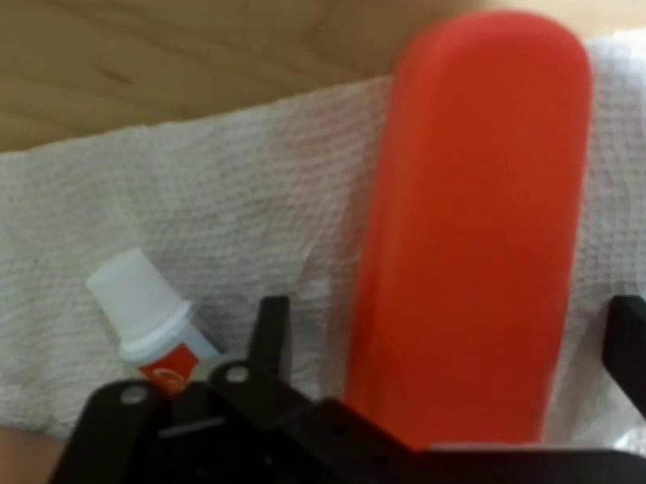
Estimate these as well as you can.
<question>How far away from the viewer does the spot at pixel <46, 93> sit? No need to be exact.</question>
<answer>15 cm</answer>
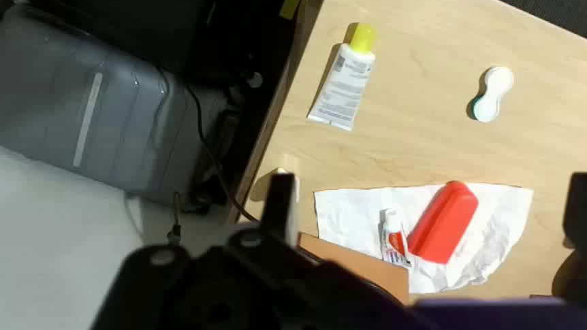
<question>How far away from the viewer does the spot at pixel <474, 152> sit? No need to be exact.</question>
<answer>60 cm</answer>
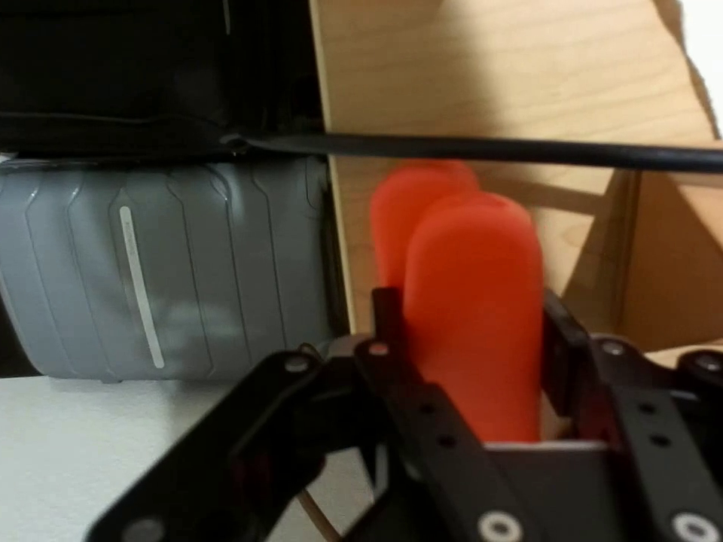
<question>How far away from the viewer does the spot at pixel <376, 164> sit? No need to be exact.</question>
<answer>17 cm</answer>
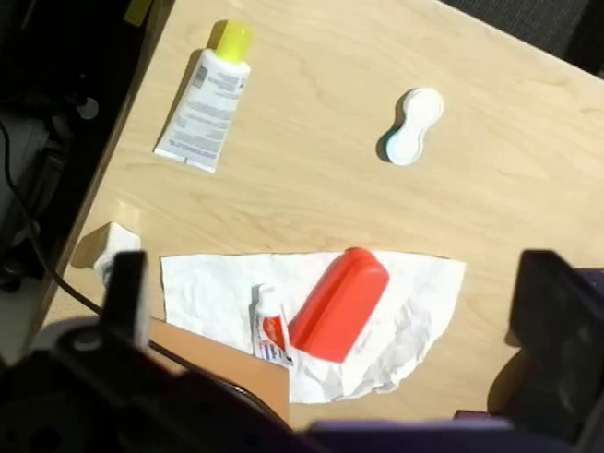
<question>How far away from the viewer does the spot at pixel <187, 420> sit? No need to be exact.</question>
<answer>9 cm</answer>
